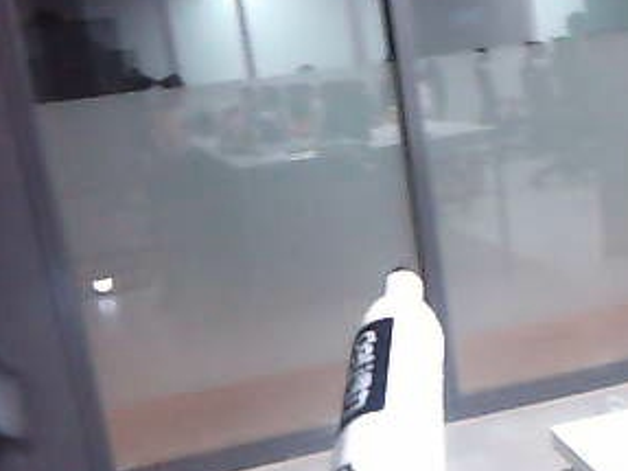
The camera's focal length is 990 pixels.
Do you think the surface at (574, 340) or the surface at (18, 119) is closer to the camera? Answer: the surface at (18, 119)
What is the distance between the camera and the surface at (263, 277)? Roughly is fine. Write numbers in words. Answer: two hundred eighty-three centimetres
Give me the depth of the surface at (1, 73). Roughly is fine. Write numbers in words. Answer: two hundred sixty centimetres
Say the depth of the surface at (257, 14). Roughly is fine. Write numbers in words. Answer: two hundred seventy-four centimetres
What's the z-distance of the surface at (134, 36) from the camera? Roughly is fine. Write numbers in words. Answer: two hundred sixty-nine centimetres
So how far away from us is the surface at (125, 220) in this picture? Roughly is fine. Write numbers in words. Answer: two hundred seventy-three centimetres
